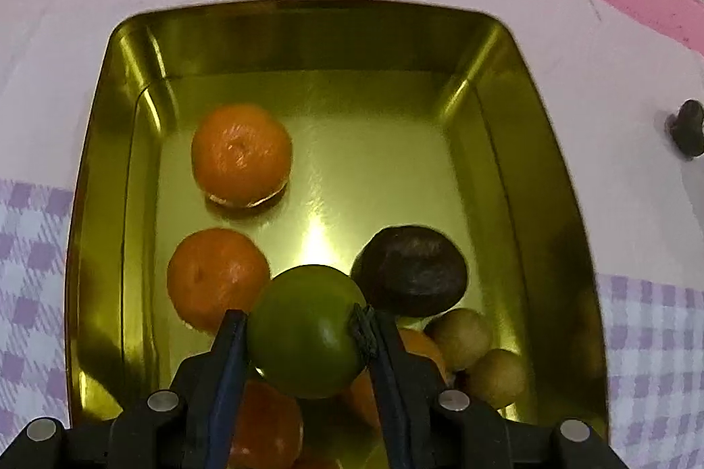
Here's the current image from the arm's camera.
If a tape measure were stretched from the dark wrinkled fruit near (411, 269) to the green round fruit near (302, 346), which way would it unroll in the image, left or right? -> left
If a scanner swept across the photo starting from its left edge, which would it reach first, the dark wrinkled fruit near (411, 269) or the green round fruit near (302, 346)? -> the green round fruit
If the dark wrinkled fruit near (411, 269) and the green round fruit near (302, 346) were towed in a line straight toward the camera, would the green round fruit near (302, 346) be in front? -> yes
